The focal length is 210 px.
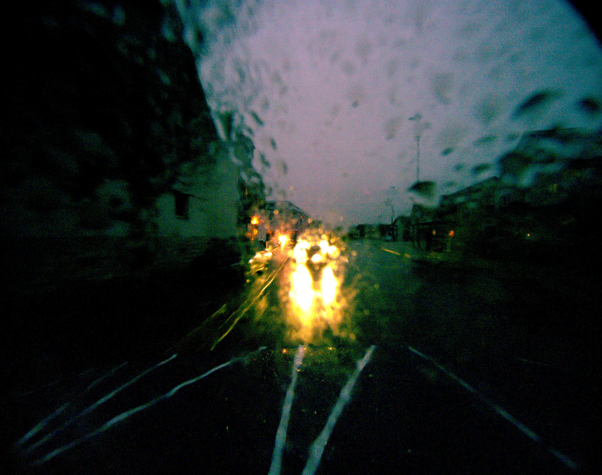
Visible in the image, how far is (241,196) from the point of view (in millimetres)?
17705

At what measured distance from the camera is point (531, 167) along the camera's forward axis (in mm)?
22996

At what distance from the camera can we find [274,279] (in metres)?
8.50

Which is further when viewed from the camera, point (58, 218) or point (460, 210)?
point (460, 210)

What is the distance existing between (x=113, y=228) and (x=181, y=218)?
12.2 ft

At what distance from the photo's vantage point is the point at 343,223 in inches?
842

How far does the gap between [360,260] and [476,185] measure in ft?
152

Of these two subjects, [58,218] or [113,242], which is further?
[113,242]

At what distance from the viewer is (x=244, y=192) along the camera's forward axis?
725 inches

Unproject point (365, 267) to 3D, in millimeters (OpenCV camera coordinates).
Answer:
(3086, 1385, 10366)

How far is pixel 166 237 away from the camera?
8.45 m

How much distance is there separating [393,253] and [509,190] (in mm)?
22046

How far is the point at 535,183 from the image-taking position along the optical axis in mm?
22385

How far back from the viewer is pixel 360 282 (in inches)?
294

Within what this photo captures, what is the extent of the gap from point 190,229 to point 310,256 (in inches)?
274

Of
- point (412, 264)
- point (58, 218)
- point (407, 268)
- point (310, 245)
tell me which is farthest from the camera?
point (310, 245)

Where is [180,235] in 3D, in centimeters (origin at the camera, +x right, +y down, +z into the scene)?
(-534, -17, 931)

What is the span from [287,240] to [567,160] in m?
34.0

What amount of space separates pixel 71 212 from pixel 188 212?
4683mm

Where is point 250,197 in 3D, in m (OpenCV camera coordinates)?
(-5.15, -4.15, 20.97)

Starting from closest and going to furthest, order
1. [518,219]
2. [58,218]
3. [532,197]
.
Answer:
[58,218]
[532,197]
[518,219]

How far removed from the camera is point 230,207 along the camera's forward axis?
1606 cm

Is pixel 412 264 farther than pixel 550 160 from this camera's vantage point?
No
